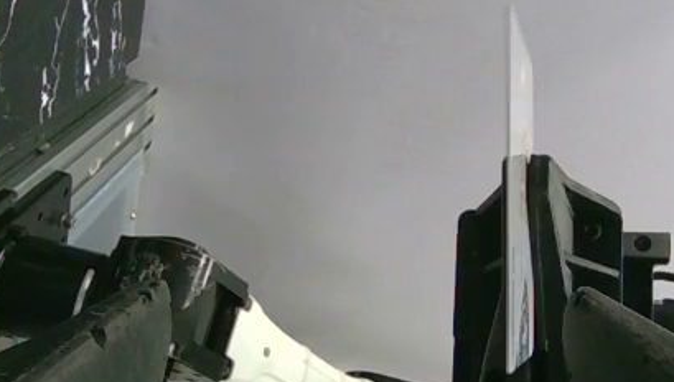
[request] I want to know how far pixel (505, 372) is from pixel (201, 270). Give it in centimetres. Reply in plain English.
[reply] The distance separating pixel (505, 372) and pixel (201, 270) is roughly 22.6 cm.
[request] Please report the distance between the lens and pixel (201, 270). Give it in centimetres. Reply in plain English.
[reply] The distance from the camera to pixel (201, 270) is 41.8 cm.
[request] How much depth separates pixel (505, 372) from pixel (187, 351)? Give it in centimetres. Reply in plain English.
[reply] From the viewpoint, pixel (187, 351) is farther than pixel (505, 372) by approximately 17.0 cm.
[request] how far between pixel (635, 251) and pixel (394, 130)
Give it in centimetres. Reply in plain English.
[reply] The vector from pixel (635, 251) to pixel (394, 130) has a length of 43.3 cm.
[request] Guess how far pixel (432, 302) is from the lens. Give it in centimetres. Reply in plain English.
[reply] The camera depth at pixel (432, 302) is 75.4 cm.
